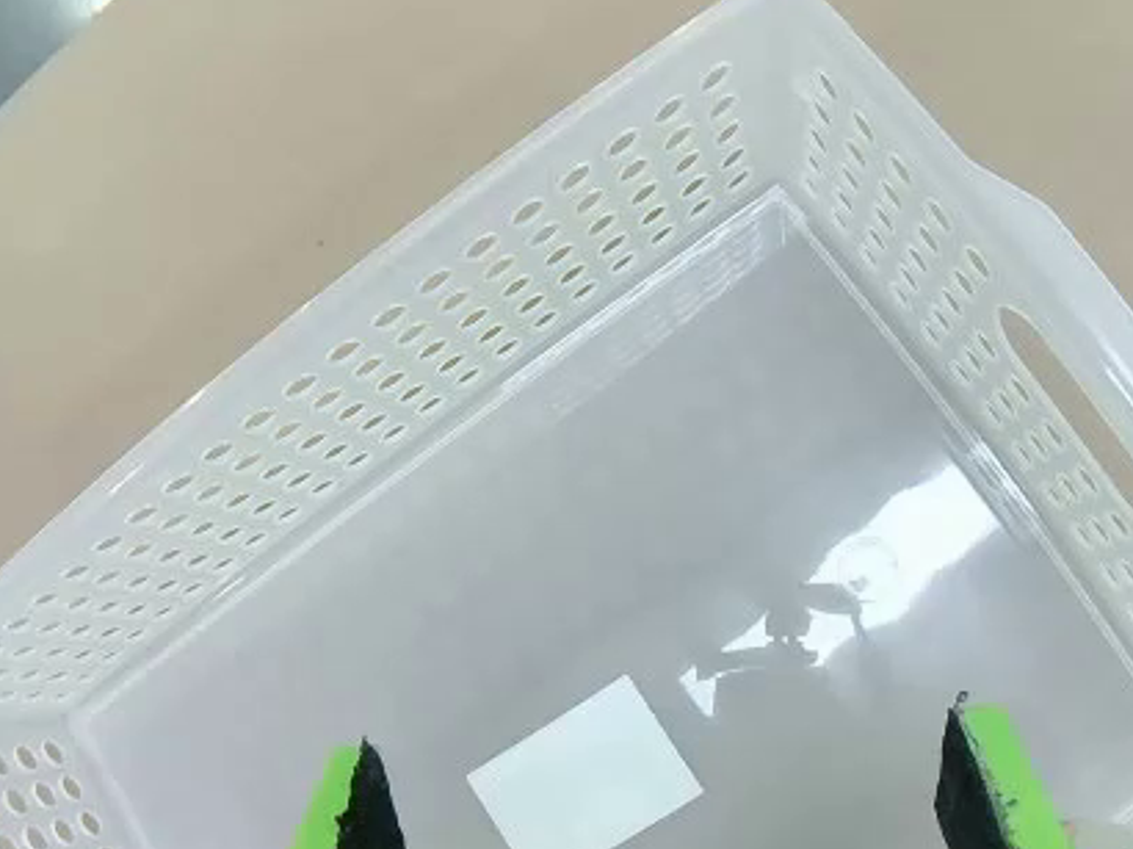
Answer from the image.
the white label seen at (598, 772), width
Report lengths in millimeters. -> Something like 34 millimeters.
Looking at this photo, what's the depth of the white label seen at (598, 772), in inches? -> Looks like 9.4 inches.
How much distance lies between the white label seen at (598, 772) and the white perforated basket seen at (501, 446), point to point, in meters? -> Roughly 0.085 meters.
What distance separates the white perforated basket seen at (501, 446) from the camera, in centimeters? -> It's about 25.3 centimeters away.
